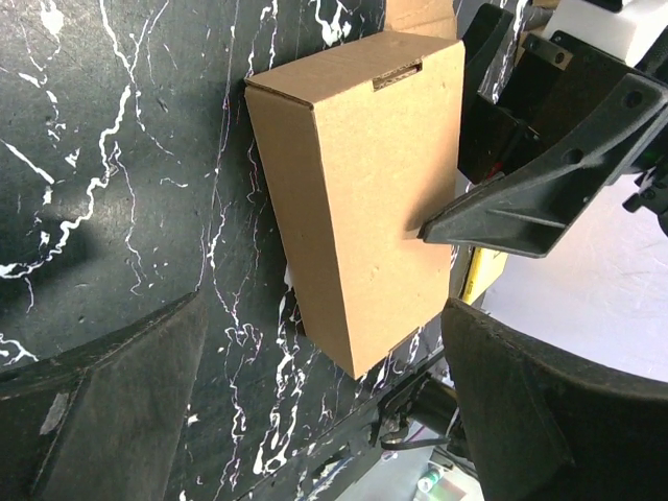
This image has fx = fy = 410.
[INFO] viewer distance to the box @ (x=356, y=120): 169 millimetres
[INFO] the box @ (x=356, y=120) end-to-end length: 183 millimetres
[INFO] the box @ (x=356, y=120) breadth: 102 millimetres
